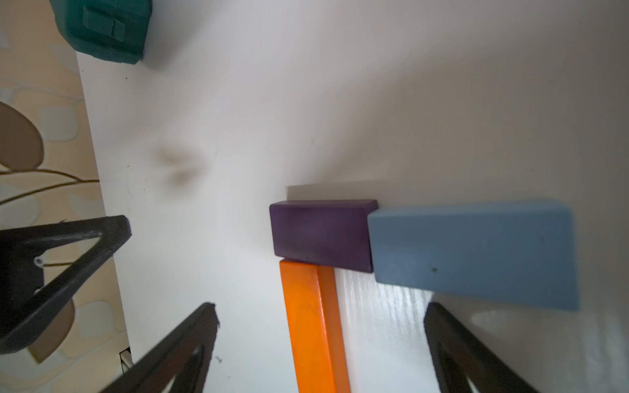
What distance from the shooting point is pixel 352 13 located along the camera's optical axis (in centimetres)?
10.3

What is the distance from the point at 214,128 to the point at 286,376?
0.18 metres

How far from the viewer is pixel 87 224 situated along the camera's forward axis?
0.473 feet

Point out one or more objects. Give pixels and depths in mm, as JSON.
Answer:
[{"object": "purple block", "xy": [321, 234], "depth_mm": 112}, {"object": "light blue block", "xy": [472, 252], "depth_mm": 77}, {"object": "orange block", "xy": [313, 323], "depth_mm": 124}]

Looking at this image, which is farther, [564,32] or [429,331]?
[429,331]

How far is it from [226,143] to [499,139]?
0.16 m

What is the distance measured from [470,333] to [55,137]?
0.64 meters

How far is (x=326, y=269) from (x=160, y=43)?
0.25 meters

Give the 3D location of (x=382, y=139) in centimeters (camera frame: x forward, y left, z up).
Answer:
(10.3, -3.1, 2.4)

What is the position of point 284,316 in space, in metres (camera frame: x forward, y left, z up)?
(0.152, 0.022, -0.078)

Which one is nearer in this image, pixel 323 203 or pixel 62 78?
pixel 323 203

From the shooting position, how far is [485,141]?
82 millimetres

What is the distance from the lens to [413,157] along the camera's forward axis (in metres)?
0.10

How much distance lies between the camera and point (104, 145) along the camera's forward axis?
353 millimetres

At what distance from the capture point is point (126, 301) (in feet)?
1.19

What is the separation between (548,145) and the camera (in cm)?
7.4

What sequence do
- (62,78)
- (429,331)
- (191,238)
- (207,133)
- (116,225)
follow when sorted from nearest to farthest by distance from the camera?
(429,331), (116,225), (207,133), (191,238), (62,78)

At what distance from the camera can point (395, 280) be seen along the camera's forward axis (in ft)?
0.30
